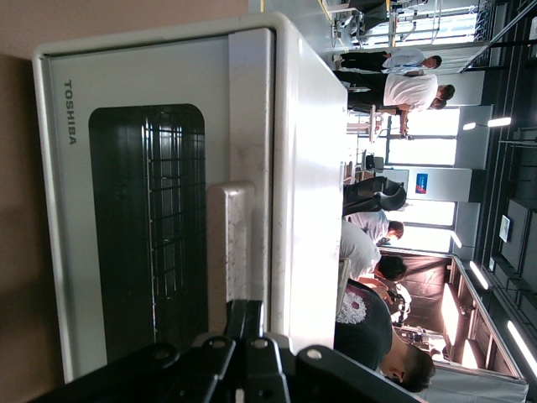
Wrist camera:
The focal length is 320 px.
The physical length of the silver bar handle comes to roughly 2.3in.
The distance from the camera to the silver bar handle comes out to 6.1in.
